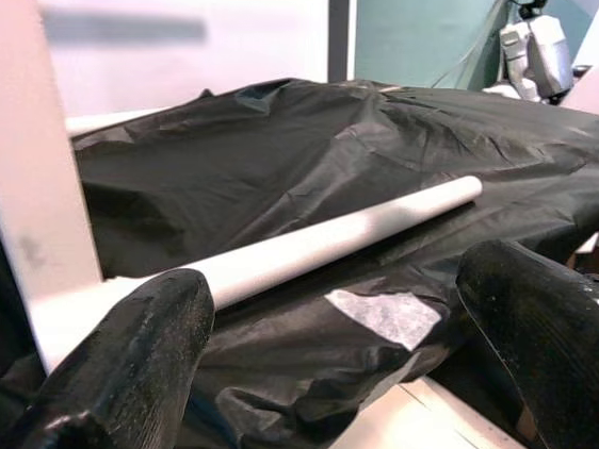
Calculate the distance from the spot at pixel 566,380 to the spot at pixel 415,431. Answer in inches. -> roughly 39.3 in
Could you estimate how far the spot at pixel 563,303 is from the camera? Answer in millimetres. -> 70 mm.
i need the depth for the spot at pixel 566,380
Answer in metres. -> Estimated at 0.068 m.
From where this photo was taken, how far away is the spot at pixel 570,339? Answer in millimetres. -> 67 mm or so.
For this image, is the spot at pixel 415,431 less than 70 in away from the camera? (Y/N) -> Y
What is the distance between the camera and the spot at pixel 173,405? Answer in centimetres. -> 7.8 cm.
